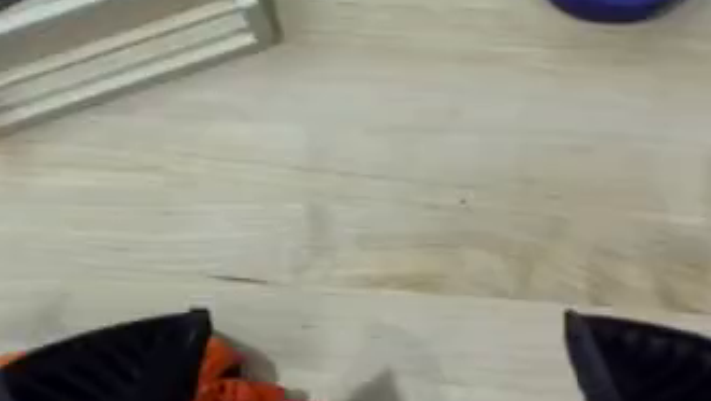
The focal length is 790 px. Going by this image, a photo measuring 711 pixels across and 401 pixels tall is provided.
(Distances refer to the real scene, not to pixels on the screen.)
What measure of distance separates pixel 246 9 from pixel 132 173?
4.40 inches

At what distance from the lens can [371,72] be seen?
0.454 metres

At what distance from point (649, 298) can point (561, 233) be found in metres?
0.054

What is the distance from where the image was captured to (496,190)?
1.372 ft

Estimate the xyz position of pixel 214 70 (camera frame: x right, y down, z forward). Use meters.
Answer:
(-0.082, -0.075, 0.469)

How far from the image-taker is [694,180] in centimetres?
40.5

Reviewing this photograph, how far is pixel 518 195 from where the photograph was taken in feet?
1.363

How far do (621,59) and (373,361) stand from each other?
0.214 m

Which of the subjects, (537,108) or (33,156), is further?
(33,156)

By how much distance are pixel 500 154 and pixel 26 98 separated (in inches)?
10.69

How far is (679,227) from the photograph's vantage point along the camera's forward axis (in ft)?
1.303

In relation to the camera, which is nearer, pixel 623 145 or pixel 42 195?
pixel 623 145

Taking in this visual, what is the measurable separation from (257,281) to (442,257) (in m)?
0.099

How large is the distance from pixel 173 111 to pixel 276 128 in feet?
0.207

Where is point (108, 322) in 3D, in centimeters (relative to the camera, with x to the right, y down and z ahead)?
(-13.2, 6.5, 42.2)

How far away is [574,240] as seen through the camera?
0.403m

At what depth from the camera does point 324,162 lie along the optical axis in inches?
17.24

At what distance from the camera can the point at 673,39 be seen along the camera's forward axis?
1.428 feet

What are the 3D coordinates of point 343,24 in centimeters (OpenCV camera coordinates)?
(-0.7, -10.2, 46.8)

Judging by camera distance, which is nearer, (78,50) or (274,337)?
(274,337)

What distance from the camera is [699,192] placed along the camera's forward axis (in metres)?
0.402
